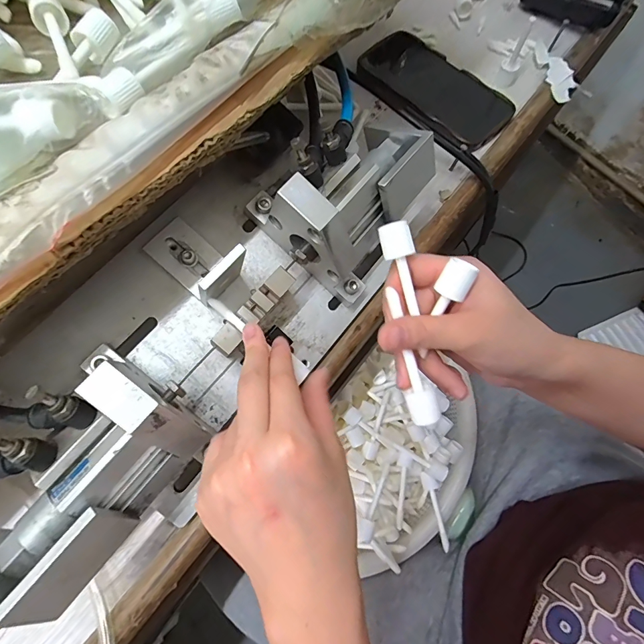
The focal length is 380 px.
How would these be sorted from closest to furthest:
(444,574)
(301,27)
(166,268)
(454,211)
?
(301,27) < (166,268) < (454,211) < (444,574)

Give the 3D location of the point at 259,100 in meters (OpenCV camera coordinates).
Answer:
(-0.037, -0.132, 0.225)

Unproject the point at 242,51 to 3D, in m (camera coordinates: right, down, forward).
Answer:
(-0.045, -0.153, 0.215)

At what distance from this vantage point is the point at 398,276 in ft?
0.75

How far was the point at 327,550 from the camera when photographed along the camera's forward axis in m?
0.18

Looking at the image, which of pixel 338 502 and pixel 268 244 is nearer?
pixel 338 502

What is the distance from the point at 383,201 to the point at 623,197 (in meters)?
1.38

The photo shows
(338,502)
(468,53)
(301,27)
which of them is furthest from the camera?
(468,53)

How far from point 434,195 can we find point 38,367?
0.35 m

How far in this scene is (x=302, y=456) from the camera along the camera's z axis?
17.5 centimetres

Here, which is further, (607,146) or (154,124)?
(607,146)

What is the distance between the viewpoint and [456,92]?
408 millimetres

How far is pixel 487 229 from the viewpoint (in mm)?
423

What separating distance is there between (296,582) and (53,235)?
0.639ft

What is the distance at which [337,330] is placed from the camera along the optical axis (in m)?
0.30

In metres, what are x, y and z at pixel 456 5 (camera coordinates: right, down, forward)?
(0.163, -0.382, 0.459)

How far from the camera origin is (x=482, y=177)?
14.19 inches

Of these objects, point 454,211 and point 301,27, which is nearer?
point 301,27

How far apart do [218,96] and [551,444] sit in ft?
1.41

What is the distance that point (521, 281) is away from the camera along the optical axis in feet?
4.27

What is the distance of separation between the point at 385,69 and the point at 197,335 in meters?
0.35

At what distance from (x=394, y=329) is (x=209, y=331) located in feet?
0.46

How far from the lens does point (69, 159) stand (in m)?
0.19
